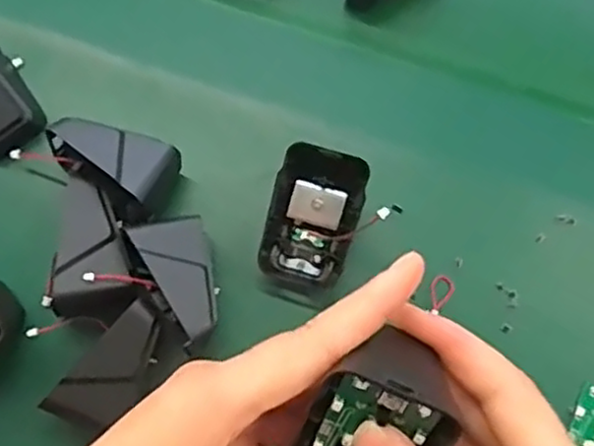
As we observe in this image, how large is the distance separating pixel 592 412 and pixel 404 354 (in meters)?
0.175

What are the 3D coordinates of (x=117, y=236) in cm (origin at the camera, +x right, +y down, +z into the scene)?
(-9.0, 0.7, 34.3)

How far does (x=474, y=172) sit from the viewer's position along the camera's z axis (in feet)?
1.390

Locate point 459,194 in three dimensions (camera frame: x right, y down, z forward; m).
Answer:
(0.101, -0.018, 0.426)

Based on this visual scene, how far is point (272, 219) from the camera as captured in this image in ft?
1.154

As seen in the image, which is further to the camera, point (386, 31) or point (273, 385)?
point (386, 31)

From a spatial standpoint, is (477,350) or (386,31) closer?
(477,350)

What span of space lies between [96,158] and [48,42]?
110 millimetres

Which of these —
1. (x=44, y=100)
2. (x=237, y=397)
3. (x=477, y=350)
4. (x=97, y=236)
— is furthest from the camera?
(x=44, y=100)

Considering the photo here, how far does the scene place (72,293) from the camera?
0.330m

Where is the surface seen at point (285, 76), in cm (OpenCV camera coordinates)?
(-0.7, -9.1, 42.5)

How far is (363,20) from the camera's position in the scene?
0.422 meters

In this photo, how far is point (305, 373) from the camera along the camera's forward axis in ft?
0.684

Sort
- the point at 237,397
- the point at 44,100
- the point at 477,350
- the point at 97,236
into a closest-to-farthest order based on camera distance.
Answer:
the point at 237,397, the point at 477,350, the point at 97,236, the point at 44,100

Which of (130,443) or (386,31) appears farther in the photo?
(386,31)

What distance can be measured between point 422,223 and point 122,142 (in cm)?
19.0

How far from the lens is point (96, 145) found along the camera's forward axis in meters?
0.351

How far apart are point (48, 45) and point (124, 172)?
0.123 metres

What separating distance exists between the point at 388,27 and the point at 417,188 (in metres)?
0.101

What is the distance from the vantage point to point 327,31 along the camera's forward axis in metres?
0.422

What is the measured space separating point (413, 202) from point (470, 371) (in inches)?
8.46

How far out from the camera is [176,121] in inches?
16.05

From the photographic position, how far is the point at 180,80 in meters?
0.416
